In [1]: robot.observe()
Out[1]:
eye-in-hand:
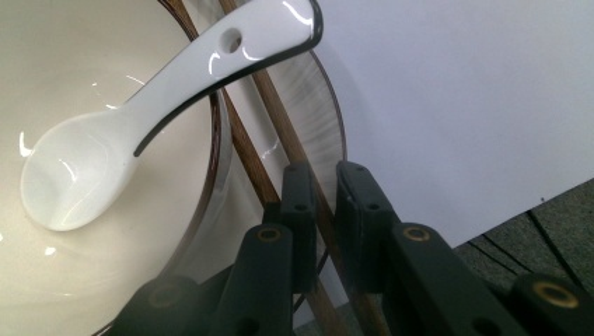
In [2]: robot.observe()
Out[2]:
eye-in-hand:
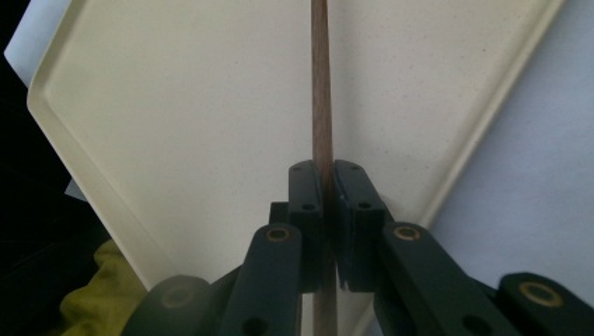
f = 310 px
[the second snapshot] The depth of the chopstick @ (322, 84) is 11.9 cm.
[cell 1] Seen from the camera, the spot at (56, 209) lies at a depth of 11.9 cm.
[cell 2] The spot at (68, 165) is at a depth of 21.6 cm.
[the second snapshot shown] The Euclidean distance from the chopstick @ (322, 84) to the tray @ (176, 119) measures 10.8 cm.
